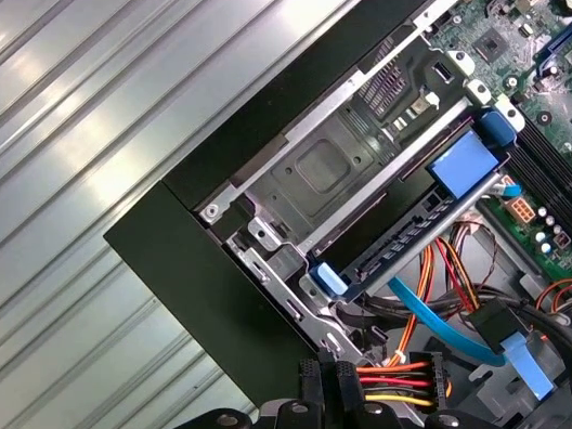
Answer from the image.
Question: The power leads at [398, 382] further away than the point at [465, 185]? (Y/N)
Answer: N

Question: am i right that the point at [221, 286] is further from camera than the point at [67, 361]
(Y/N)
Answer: N

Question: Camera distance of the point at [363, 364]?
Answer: ~18.9 centimetres

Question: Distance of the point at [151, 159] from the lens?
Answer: ~36.4 centimetres

